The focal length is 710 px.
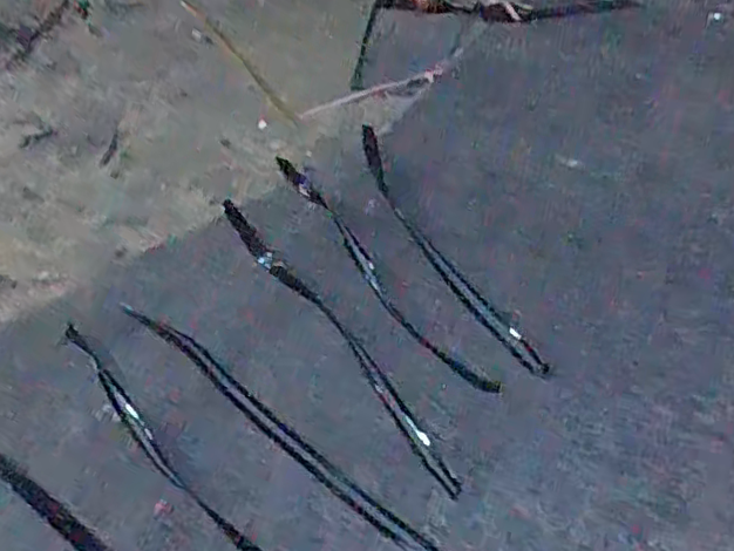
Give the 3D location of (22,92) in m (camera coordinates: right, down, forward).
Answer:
(-0.571, -0.304, 1.177)

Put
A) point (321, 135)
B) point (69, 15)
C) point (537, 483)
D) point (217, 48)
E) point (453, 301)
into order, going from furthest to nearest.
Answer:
point (69, 15) → point (217, 48) → point (321, 135) → point (453, 301) → point (537, 483)

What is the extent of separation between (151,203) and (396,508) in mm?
545

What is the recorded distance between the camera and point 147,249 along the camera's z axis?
2.915 feet

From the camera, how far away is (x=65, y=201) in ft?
3.188

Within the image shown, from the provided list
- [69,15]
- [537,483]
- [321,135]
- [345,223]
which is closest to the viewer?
[537,483]

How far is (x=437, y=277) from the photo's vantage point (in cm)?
77.1

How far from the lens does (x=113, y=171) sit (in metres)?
1.009

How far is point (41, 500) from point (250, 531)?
194mm

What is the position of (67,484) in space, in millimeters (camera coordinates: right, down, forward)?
(-273, 190, 645)

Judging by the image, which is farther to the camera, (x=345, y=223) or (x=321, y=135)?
(x=321, y=135)

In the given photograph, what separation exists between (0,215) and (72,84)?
0.310 metres

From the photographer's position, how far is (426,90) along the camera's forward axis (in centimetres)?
100.5

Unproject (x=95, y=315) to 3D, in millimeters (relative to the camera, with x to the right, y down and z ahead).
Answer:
(-315, 47, 823)

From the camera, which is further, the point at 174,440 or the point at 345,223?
the point at 345,223

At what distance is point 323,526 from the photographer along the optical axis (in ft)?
1.978

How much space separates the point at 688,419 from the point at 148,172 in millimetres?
742

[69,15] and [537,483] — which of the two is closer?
[537,483]

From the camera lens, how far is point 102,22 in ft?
4.162

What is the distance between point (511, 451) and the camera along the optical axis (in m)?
0.637

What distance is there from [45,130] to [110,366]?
535 mm

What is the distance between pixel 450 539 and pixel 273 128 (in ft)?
2.140

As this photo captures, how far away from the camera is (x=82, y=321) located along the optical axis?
0.814 meters
